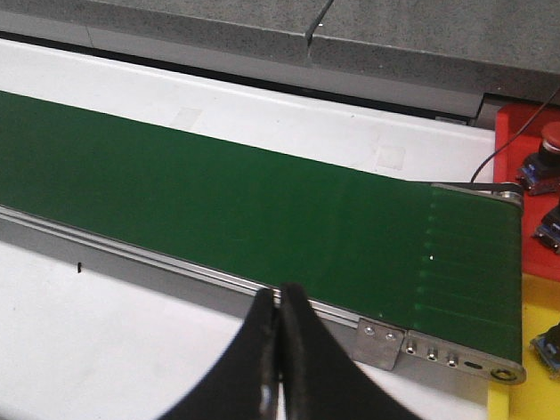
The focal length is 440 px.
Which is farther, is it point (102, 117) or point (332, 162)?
point (332, 162)

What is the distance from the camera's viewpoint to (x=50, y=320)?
40.6cm

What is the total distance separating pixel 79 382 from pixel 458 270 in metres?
0.321

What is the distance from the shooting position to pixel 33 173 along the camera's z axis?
16.95 inches

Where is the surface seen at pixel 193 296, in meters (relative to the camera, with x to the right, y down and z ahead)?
(-0.082, 0.082, 0.416)

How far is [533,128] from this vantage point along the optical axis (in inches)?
21.25

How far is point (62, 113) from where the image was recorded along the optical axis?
49.1 centimetres

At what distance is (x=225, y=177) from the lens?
42.1 cm

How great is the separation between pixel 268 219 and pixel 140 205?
119 millimetres

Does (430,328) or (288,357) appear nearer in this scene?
(288,357)

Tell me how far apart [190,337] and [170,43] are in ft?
1.432

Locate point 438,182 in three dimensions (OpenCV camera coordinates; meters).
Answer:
(0.150, -0.026, 0.418)

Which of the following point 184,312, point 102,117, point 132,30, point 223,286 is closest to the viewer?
point 223,286

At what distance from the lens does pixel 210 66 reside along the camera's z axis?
0.642 meters

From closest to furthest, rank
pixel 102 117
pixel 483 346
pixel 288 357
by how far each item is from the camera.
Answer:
pixel 288 357, pixel 483 346, pixel 102 117

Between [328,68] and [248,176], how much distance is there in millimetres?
229

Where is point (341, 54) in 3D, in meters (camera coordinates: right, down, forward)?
(0.077, -0.194, 0.547)

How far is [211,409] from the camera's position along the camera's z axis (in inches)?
2.52

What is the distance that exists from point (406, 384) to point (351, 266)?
0.107m

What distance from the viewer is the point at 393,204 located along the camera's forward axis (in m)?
0.397

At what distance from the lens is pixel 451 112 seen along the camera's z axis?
0.573 meters

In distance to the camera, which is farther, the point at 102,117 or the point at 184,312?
the point at 102,117
